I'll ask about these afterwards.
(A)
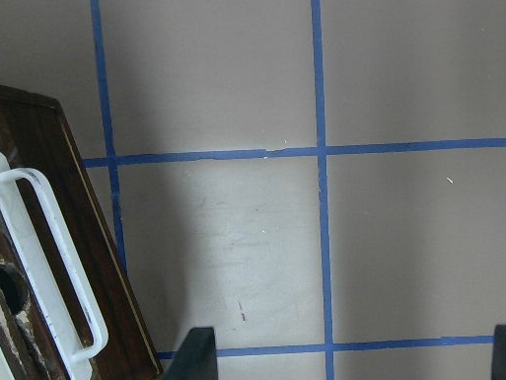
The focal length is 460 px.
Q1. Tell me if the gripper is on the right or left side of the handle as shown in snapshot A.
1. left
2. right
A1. 2.

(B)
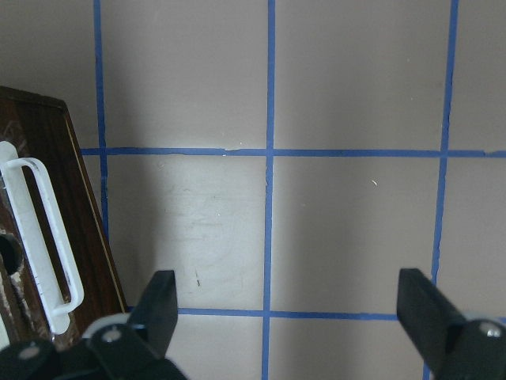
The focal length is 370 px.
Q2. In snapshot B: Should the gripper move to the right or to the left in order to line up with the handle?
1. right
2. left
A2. 2.

